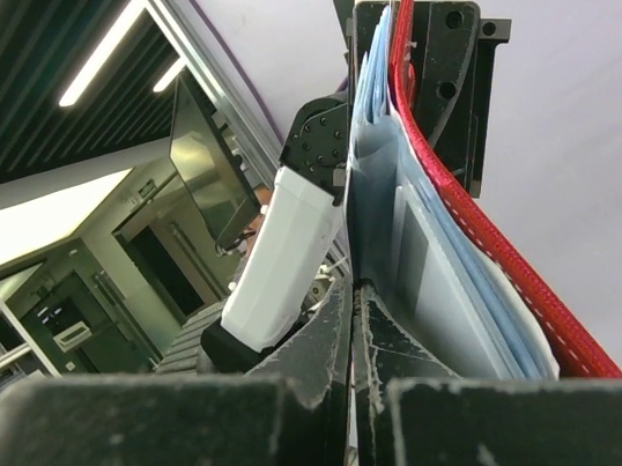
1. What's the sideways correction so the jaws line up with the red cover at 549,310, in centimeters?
Right 4.3 cm
